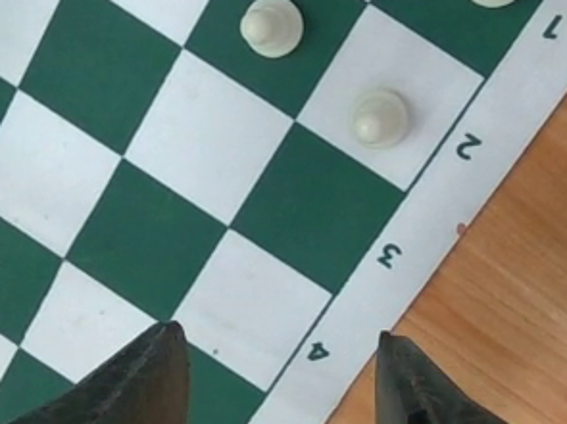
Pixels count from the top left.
Give the depth of pixel <343, 296> relative to the camera. Use inches. Roughly is fine.

around 9 in

What is the distance between pixel <533, 309> and pixel <343, 296>, measured point to point? Use inches. Roughly is fine.

around 2 in

From where this photo was taken, how far away is pixel <125, 179>? Use inches. Roughly is fine.

around 10 in

How far into the scene is pixel <227, 307>, counting from the camera? Use inches. Roughly is fine.

around 10 in

